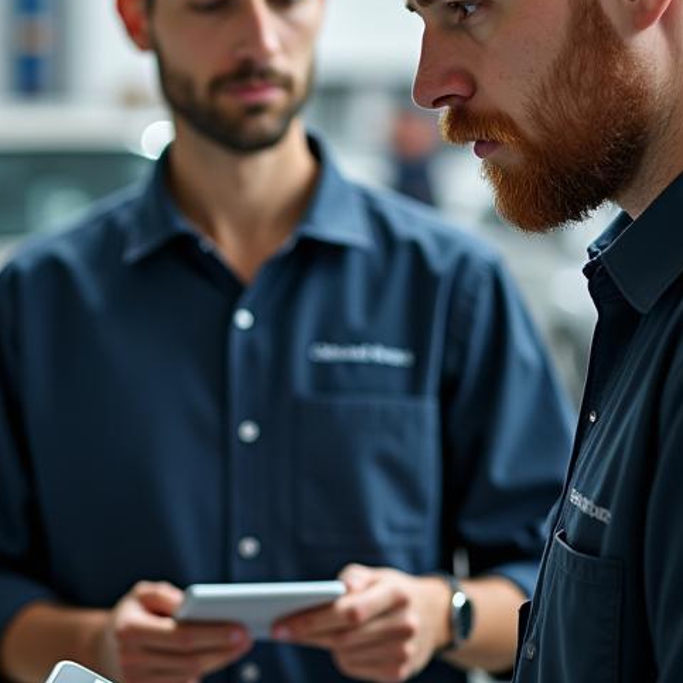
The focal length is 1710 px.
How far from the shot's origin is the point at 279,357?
7.99 ft

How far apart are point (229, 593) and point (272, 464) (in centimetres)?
34

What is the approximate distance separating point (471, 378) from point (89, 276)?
574mm

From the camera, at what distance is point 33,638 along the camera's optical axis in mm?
2336

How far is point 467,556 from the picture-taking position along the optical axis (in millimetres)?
2504

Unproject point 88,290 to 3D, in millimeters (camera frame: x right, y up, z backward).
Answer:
(-369, 74, -2479)

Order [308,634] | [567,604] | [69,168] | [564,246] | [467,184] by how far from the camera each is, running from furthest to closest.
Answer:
[467,184] → [564,246] → [69,168] → [308,634] → [567,604]

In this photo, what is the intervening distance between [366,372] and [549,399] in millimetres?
269

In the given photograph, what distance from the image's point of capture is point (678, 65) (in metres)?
1.51

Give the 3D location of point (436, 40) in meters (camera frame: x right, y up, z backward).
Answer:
(0.09, 0.29, -1.64)

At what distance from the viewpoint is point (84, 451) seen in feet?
7.87

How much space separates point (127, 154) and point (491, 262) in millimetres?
4977

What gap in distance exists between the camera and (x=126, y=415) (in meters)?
2.40

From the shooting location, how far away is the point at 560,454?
244 centimetres

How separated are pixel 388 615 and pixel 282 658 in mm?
213

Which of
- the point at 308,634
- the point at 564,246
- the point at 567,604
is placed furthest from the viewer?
the point at 564,246

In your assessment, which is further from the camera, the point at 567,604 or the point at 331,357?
the point at 331,357

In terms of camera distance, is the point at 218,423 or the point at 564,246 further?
the point at 564,246

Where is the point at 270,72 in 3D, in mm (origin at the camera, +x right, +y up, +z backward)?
(-103, 392, -2488)

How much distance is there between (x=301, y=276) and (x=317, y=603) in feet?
1.77

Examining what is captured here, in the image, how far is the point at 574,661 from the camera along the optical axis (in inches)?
57.4

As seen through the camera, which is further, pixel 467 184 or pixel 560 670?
pixel 467 184

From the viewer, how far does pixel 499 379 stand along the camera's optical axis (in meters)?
2.46
